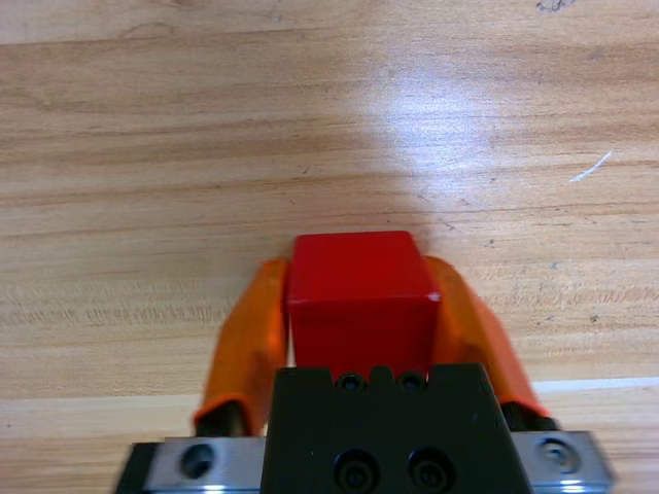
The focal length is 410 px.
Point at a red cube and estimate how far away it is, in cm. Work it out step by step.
Location: (362, 290)
Edge pixels: (288, 308), (437, 302)
Span in the image = √((437 - 288)² + (308 - 302)²) = 149 px
Real span ≈ 4.0 cm
Distance = focal length · real span / span in the image = 410 · 4.0 / 149 = 11.0 cm
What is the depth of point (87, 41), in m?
0.114
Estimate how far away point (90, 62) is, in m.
0.116
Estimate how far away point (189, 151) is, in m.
0.129
